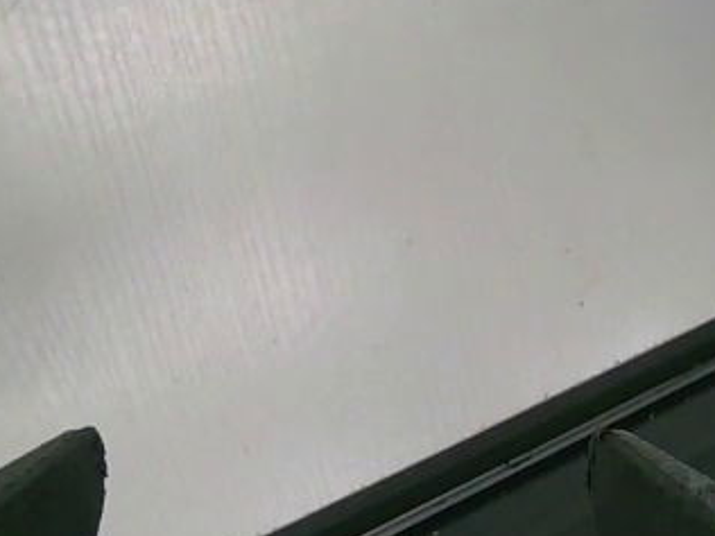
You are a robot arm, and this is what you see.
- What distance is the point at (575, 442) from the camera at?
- Roughly 43.7 cm.
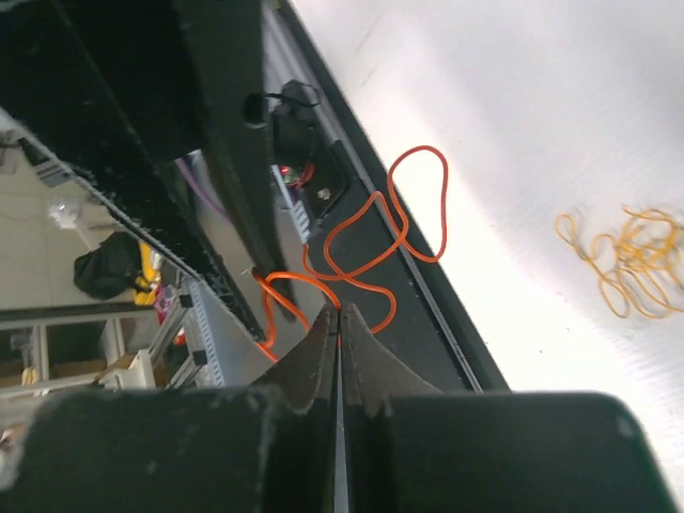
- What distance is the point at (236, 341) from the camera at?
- Roughly 69.3 cm.
